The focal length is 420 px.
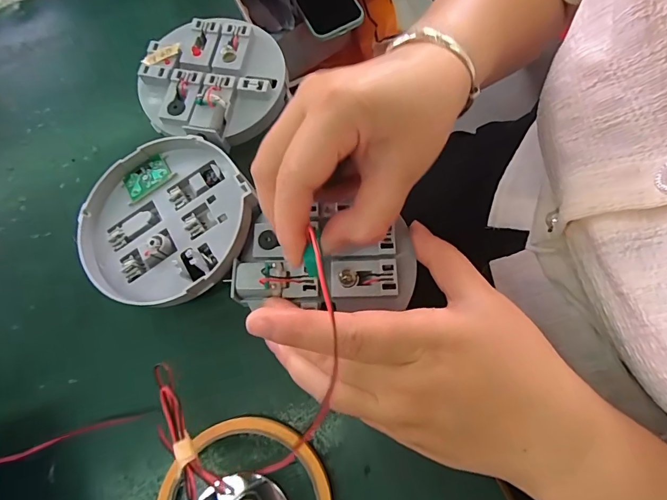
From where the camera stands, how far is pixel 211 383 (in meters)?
0.246

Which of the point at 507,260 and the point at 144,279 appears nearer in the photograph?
the point at 144,279

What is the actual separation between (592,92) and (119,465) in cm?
32.4

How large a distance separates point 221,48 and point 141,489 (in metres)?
0.276

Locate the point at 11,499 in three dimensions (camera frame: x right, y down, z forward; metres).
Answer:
(-0.173, 0.134, 0.233)

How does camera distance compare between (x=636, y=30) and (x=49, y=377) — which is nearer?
(x=636, y=30)

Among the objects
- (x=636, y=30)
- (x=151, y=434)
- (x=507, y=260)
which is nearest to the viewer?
(x=636, y=30)

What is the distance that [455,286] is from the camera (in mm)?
224

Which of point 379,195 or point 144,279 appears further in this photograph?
point 144,279

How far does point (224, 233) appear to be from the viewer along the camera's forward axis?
0.248m

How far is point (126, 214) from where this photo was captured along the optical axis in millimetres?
264

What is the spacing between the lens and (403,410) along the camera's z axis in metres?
0.192

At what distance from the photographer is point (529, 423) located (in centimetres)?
18.7

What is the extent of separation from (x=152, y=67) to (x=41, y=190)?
115 mm

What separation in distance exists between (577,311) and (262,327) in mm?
246

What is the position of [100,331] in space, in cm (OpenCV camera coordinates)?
(-14.1, 4.9, 25.5)

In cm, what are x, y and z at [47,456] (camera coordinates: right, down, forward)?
(-15.9, 11.4, 23.9)

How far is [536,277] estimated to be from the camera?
0.326m

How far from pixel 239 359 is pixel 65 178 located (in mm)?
178

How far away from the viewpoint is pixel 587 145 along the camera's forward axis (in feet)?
0.712

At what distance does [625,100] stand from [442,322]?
141mm

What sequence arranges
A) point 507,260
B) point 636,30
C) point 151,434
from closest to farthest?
point 636,30, point 151,434, point 507,260

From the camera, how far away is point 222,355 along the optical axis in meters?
0.254
